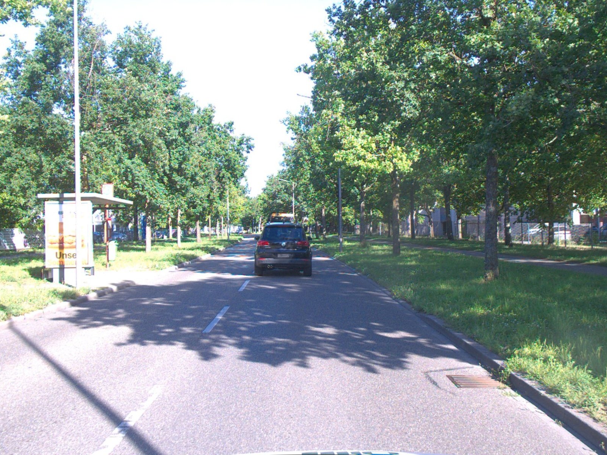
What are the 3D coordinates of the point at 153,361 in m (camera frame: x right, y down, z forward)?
(-1.76, 1.50, 7.23)

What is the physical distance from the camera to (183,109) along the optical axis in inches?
1370

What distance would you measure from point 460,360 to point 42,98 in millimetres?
18231

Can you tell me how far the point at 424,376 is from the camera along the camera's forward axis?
6.47 meters

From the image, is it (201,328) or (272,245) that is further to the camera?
(272,245)

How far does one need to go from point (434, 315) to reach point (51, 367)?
5989mm

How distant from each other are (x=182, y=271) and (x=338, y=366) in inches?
710

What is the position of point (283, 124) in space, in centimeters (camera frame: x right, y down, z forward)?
(-130, -653, 4072)

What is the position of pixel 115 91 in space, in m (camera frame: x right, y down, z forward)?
(-7.09, -4.87, 23.24)

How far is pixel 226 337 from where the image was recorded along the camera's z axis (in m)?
8.72

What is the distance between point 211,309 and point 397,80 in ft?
23.1

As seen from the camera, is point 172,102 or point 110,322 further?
point 172,102

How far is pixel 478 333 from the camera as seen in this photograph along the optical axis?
8.15 metres

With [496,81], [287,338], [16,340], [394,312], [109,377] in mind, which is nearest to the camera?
[109,377]

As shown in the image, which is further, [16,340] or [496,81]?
[496,81]

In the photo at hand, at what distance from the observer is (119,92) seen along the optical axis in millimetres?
23135

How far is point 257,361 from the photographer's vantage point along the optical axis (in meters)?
7.20

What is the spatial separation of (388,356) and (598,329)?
3070mm

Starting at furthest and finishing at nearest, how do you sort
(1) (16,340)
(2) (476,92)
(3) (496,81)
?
(2) (476,92), (3) (496,81), (1) (16,340)

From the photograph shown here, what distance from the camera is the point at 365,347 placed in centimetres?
804

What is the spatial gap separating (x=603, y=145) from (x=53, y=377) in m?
26.7

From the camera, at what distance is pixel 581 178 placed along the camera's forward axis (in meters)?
31.8

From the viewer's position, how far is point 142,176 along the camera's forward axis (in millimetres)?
32179
